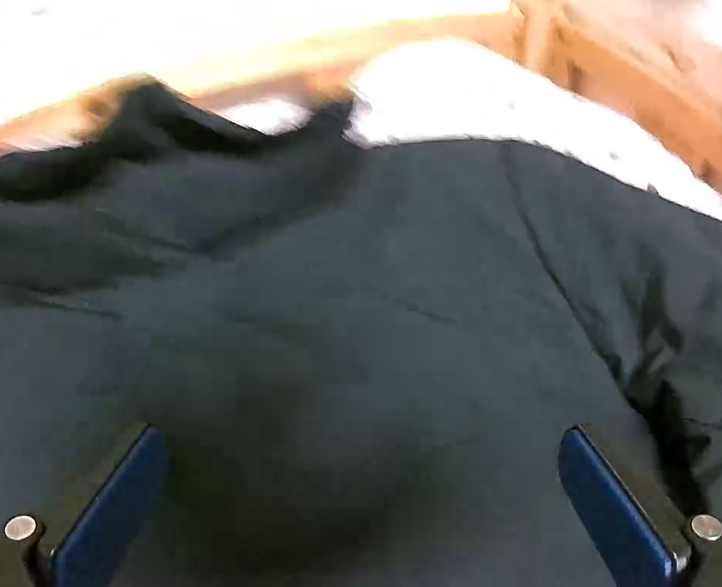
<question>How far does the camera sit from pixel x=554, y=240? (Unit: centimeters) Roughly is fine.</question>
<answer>25 centimeters</answer>
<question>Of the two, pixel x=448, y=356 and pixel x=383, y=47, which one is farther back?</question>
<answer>pixel x=383, y=47</answer>
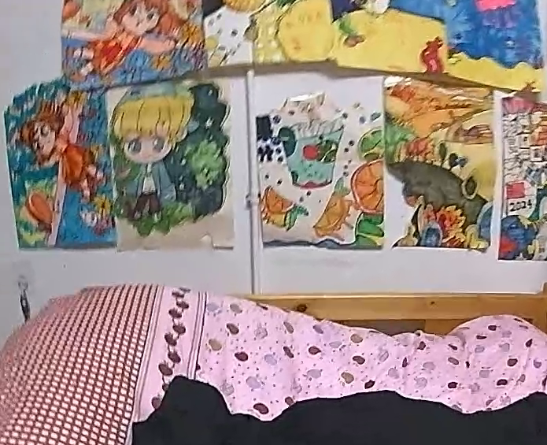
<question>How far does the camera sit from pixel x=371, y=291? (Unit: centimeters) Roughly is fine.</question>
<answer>104 centimeters</answer>
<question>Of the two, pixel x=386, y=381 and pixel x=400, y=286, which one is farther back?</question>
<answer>pixel x=400, y=286</answer>
